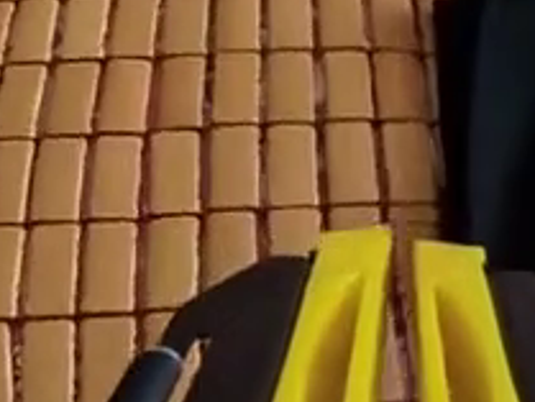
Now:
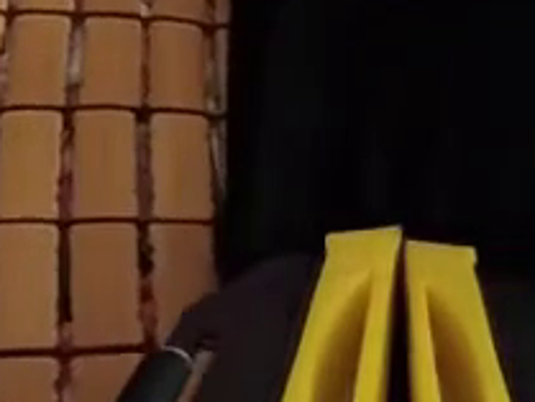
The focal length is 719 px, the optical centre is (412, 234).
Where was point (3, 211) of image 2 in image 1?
[277, 200]
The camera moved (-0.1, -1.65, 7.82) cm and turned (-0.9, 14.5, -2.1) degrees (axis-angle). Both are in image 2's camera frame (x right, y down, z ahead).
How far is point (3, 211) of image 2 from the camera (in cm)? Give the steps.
Match in image 1: (277, 200)
Lens distortion: too large to triangulate
Depth by eye ≈ 22.8 cm
